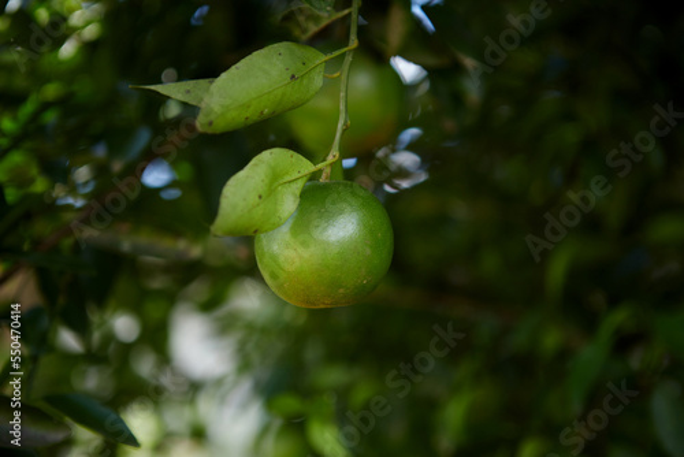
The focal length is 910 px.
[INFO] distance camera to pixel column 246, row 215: 35 cm
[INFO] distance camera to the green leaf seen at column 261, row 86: 37 cm
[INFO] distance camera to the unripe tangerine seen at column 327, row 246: 39 cm
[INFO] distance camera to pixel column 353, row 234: 40 cm
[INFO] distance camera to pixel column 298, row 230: 40 cm
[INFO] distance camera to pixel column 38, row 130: 59 cm
